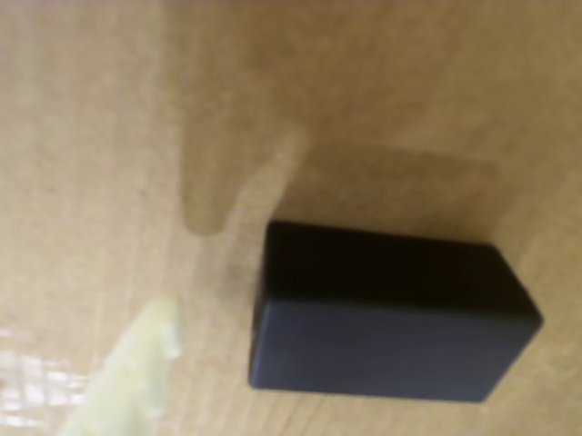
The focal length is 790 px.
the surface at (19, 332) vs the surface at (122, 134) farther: surface at (19, 332)
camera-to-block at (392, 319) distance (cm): 9.5
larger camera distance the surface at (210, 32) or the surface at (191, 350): surface at (191, 350)
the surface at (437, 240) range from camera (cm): 10.9
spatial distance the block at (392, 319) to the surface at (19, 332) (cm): 6.0
